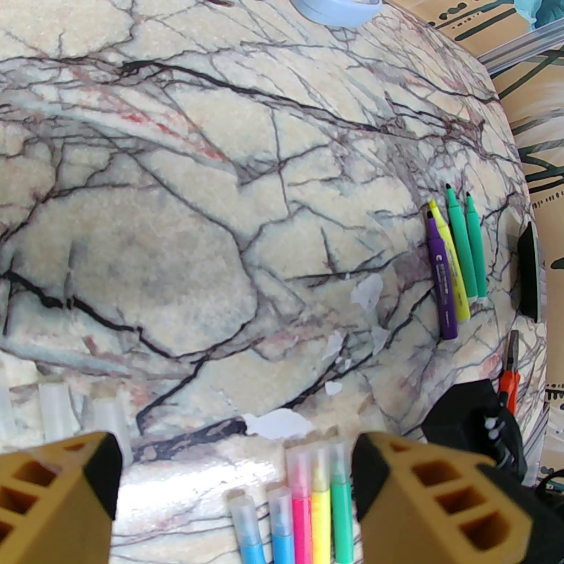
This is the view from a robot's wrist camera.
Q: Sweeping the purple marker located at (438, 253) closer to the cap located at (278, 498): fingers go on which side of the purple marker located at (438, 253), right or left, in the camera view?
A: right
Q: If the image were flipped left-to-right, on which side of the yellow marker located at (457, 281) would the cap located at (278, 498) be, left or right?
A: right
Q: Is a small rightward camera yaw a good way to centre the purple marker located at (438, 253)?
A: yes
